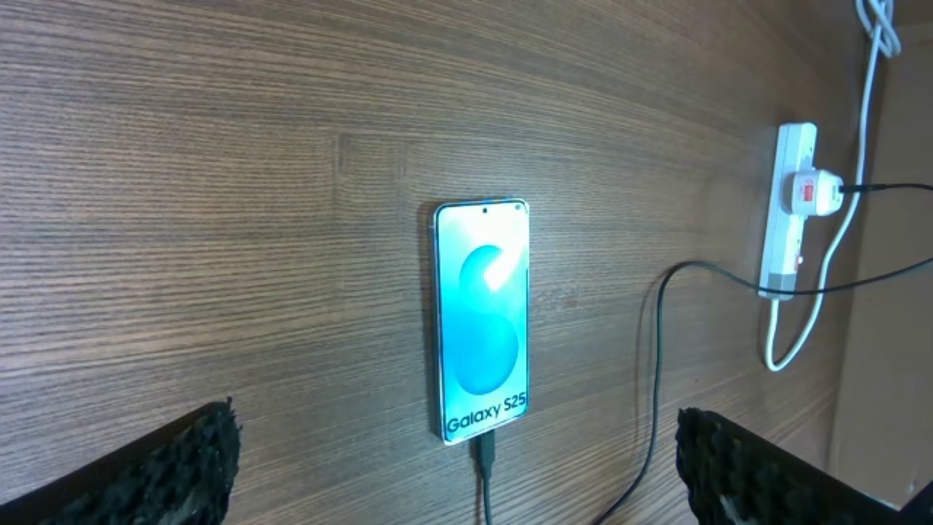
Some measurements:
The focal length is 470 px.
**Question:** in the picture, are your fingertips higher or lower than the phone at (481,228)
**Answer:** lower

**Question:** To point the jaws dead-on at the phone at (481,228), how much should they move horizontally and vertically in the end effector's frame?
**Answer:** right by 0.3 in and down by 1.2 in

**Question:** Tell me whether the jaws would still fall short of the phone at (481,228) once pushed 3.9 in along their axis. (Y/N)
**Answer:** Y

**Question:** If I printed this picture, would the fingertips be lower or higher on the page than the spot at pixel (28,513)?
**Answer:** higher

